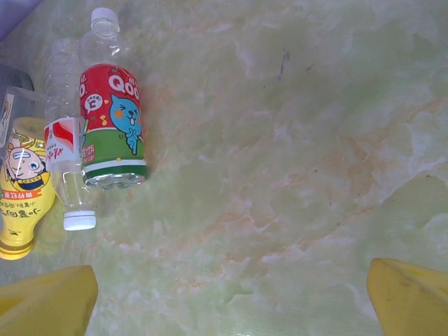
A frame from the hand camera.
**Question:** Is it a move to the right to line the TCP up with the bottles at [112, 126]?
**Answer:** No

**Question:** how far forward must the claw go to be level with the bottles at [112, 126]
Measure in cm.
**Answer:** 18.7

